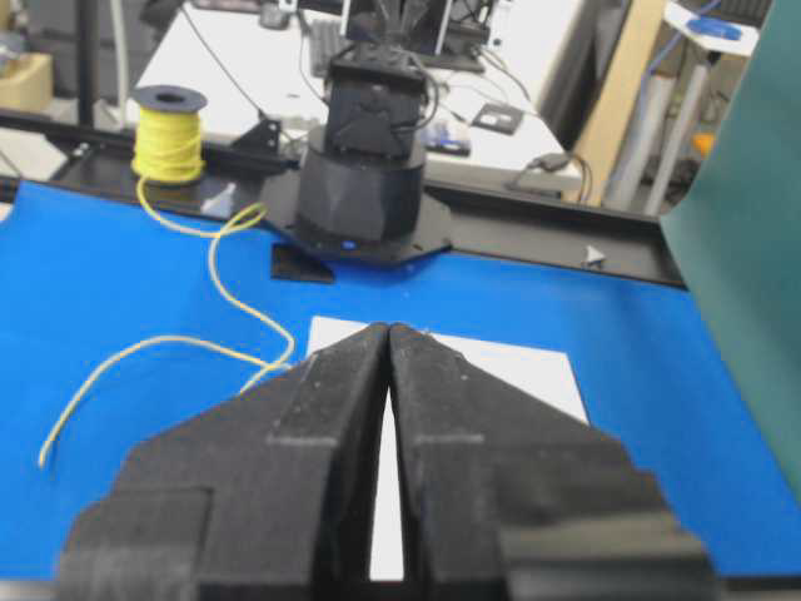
range to the yellow solder spool at (169, 132) (millimetres) ... 816
length of the yellow solder spool at (169, 132) (millimetres) ... 104
gripper opening for the yellow solder spool at (169, 132) (millimetres) ... 65
